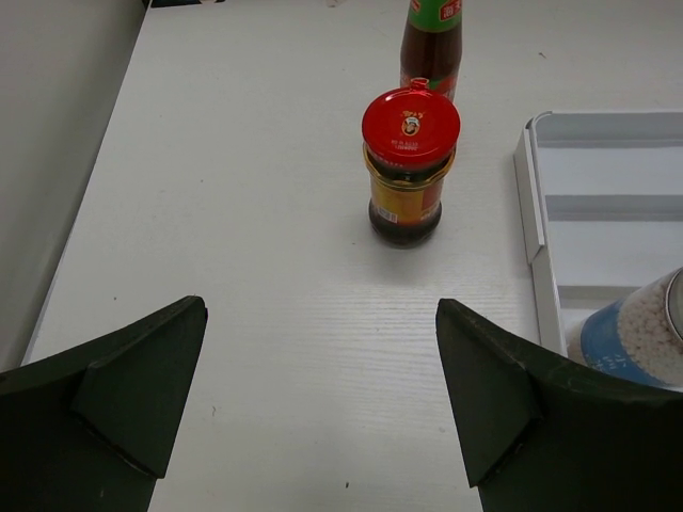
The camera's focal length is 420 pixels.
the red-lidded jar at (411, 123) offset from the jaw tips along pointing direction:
16.5 cm
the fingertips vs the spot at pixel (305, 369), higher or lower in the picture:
higher
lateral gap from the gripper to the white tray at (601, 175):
25.3 cm to the right
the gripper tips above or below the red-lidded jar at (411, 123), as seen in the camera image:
below
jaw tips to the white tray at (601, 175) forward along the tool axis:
22.5 cm
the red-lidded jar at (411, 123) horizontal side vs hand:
right
